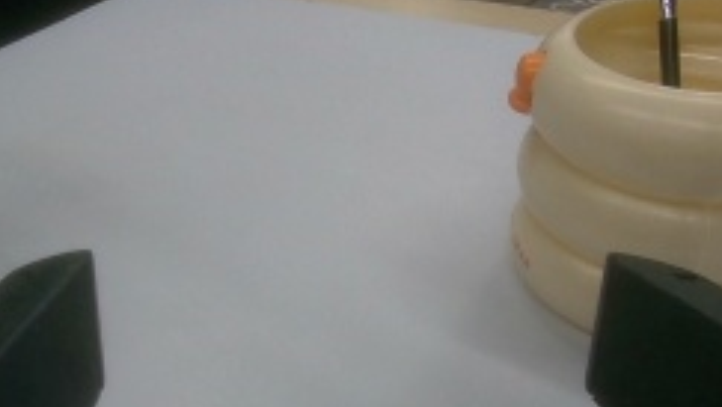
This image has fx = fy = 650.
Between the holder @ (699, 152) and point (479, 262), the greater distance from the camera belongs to point (479, 262).
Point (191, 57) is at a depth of 48.0 cm.
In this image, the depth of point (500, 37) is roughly 46.9 cm.
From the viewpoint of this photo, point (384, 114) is 39.4 cm away.
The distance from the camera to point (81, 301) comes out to 8.5 cm.
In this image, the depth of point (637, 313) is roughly 9.2 cm.
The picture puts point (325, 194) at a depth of 33.3 cm.
